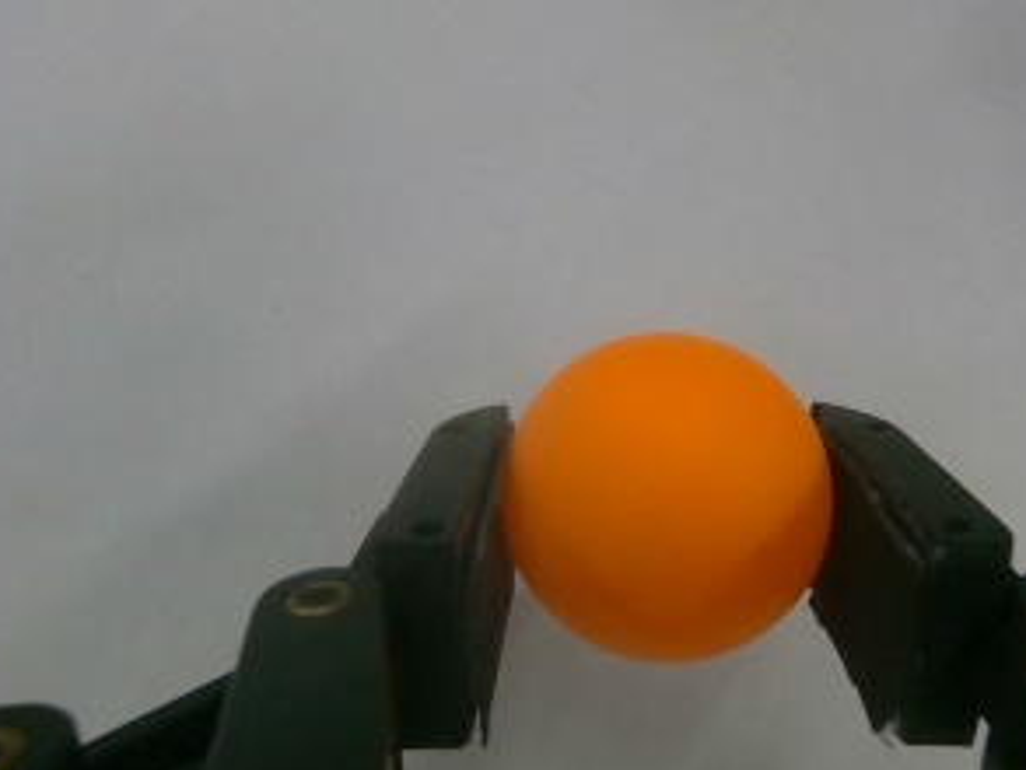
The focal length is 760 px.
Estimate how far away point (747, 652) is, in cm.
14.5
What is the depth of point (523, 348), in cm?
16.3
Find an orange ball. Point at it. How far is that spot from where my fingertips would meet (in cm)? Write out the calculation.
Where the fingertips would meet: pixel (650, 470), depth ≈ 11.4 cm
Orange ball: pixel (670, 477), depth ≈ 6.8 cm
Forward = object depth − fingertip depth = 6.8 − 11.4 = -4.6 cm
Right of the fingertips ≈ -0.2 cm
Down from the fingertips ≈ -0.2 cm
Total distance = √(forward² + right² + down²) = √((-4.6)² + (-0.2)² + (-0.2)²) = 4.6 cm
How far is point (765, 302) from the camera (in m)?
0.18
